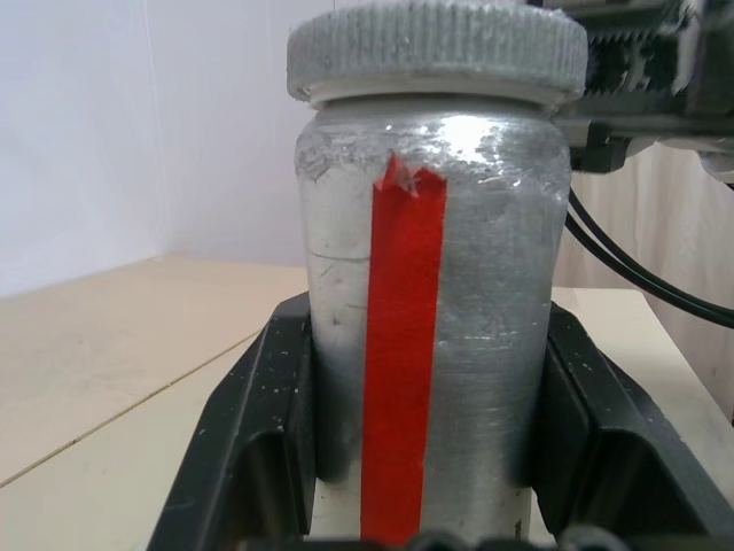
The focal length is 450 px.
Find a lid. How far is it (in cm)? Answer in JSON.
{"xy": [437, 52], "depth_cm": 5.5}
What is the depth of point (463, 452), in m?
0.066
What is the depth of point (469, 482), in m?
0.068
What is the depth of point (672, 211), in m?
0.846
